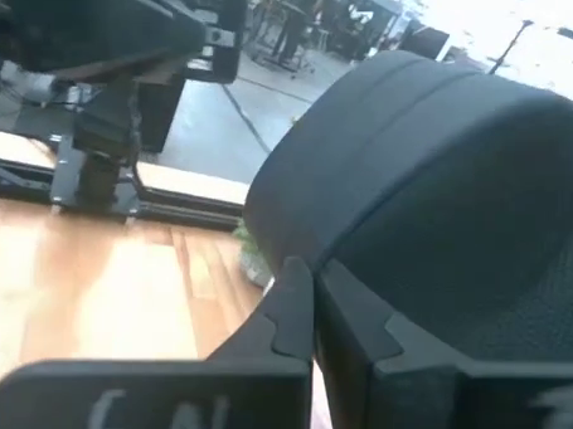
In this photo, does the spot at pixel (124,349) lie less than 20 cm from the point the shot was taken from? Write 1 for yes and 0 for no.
0
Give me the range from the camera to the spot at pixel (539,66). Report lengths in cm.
about 335.3 cm
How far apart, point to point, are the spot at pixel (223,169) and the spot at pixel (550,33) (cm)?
about 283.0 cm
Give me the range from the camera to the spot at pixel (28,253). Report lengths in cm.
about 50.0 cm
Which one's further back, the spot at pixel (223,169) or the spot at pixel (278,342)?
the spot at pixel (223,169)
